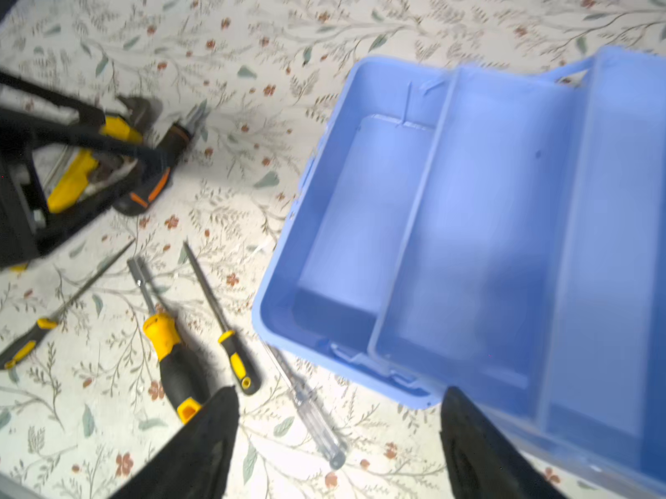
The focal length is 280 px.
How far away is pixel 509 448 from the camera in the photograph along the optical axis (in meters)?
0.065

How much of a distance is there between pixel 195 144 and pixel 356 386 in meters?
0.329

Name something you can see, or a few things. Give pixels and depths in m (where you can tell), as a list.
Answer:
- thick yellow-and-black screwdriver (171, 354): 0.270 m
- thin screwdriver (28, 341): 0.304 m
- slim screwdriver (232, 345): 0.278 m
- clear-handled screwdriver (314, 415)

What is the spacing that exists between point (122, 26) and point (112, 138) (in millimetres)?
444

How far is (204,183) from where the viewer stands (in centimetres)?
34.3

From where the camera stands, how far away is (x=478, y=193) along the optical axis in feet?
0.716

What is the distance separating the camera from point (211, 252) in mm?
319

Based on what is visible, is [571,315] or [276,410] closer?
[571,315]

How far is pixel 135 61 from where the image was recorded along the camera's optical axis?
0.411m

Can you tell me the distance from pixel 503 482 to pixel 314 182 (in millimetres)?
225

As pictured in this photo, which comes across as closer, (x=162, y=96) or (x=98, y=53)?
(x=162, y=96)

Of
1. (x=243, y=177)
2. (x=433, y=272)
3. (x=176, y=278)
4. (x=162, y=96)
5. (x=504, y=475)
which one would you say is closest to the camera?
(x=504, y=475)

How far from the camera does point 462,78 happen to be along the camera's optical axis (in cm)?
23.5

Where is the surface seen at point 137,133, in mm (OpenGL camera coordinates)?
(-247, 139, -358)

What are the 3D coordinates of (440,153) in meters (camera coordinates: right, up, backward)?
(0.090, 0.076, -0.230)

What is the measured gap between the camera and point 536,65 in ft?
1.075

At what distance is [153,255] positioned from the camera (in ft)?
1.071

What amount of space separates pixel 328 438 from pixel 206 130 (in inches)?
14.13
